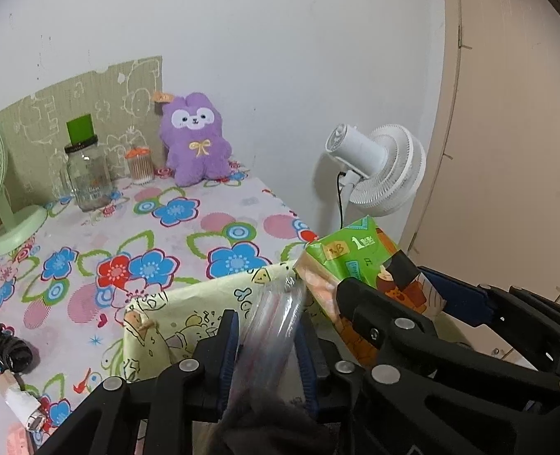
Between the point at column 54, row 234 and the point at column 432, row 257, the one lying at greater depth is the point at column 432, row 257.
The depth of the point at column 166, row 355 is 0.148 meters.
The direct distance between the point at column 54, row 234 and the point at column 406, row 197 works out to 0.807 meters.
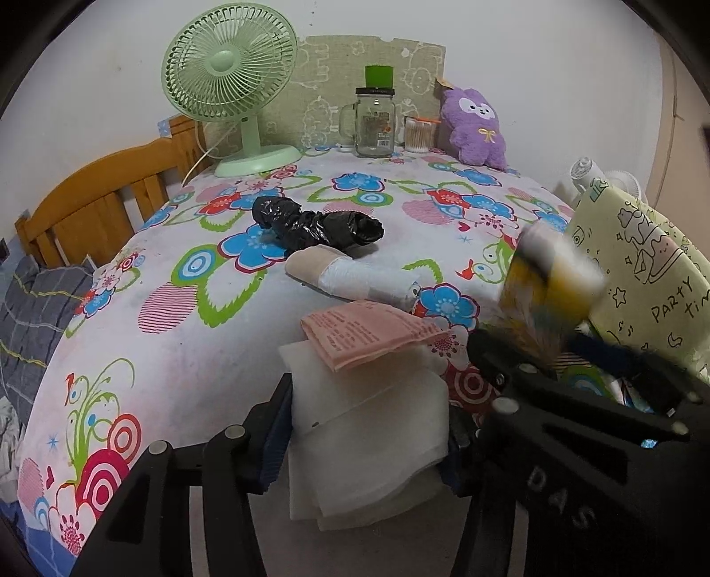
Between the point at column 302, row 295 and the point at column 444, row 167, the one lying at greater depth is the point at column 444, row 167.
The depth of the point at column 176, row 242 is 0.247 meters.
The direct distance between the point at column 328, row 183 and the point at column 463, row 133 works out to 0.341 meters.
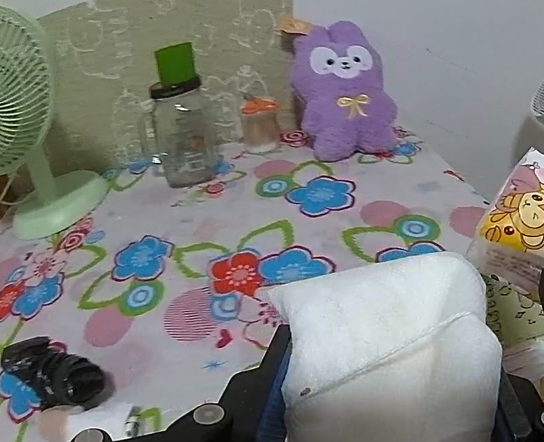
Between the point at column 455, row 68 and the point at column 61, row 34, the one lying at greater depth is the point at column 455, row 68.
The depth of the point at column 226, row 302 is 0.368 meters.
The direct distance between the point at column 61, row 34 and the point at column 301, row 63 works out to 0.406 meters.
